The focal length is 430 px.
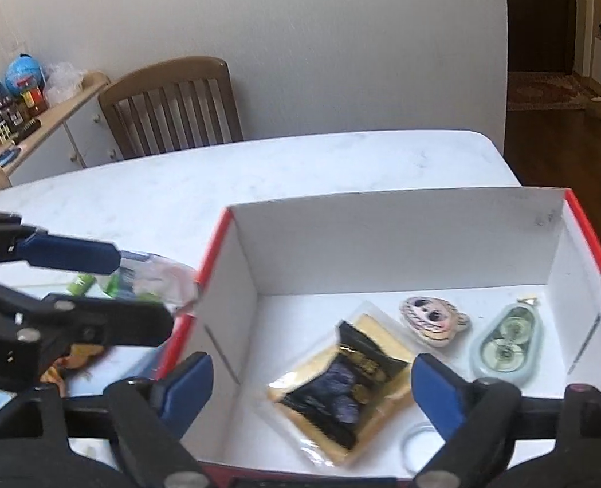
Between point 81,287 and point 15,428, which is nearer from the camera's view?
point 15,428

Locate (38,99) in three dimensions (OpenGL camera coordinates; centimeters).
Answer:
(-84.0, 46.9, -112.7)

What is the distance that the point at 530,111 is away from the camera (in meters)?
2.148

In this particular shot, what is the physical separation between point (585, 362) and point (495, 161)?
1.083ft

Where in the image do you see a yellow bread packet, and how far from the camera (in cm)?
[381,357], 27.2 cm

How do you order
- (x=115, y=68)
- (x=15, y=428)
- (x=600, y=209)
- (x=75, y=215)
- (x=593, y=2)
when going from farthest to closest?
(x=593, y=2), (x=600, y=209), (x=115, y=68), (x=75, y=215), (x=15, y=428)

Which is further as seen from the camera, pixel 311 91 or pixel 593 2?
pixel 593 2

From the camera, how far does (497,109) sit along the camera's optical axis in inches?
48.24

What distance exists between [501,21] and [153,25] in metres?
1.041

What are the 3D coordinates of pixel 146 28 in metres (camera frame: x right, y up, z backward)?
(-0.477, 0.665, -1.136)

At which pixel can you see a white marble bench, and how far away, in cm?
[323, 168], 55.9 cm

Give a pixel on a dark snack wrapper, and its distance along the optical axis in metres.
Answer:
[346, 385], 0.251 metres

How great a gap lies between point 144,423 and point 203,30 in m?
1.289

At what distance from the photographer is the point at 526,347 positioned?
286 mm

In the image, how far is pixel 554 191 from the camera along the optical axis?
0.916 ft

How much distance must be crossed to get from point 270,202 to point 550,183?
1.713 meters

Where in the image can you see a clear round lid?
[418,443]

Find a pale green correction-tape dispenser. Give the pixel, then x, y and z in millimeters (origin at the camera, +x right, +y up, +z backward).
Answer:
[507,348], at (155, -78, -287)

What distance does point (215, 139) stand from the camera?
1.308m

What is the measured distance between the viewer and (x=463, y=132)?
22.47 inches

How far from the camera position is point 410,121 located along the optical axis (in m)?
1.288

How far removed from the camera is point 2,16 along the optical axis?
1.064 meters

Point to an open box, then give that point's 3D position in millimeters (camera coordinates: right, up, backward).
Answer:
(392, 236), at (73, 6, -335)
